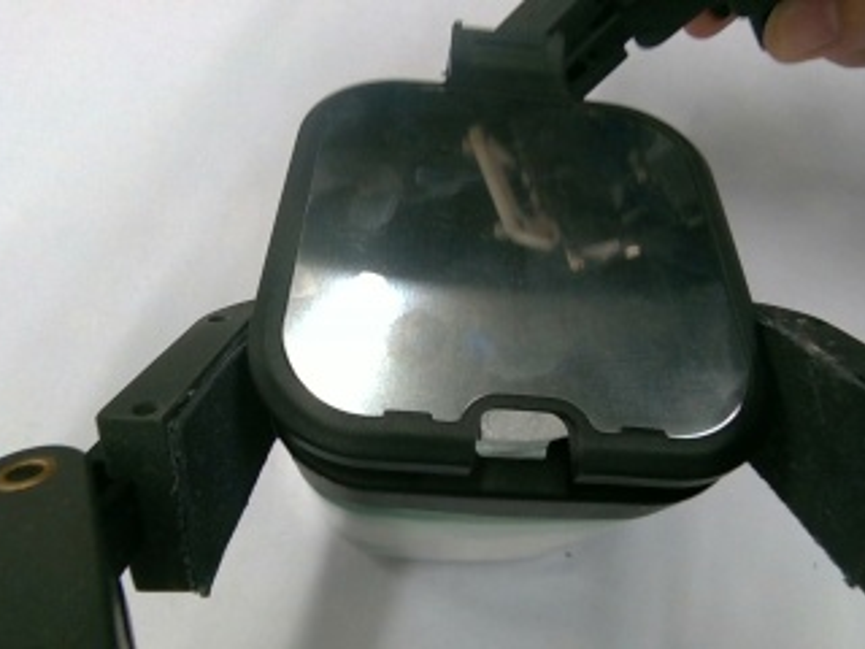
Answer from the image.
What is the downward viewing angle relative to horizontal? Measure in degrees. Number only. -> 63
